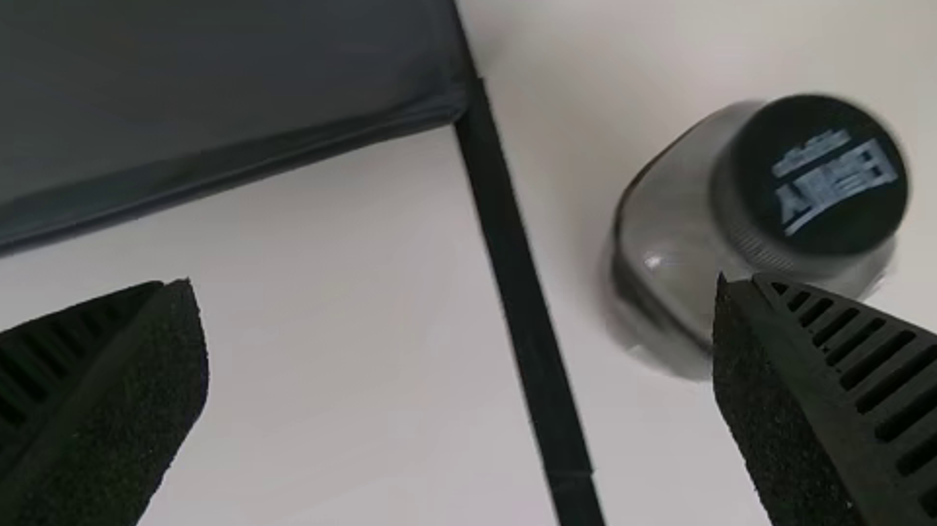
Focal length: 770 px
### Tell me if the black cap would slide into a 8.5 cm opening without touching the sides. Format: JSON
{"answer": true}

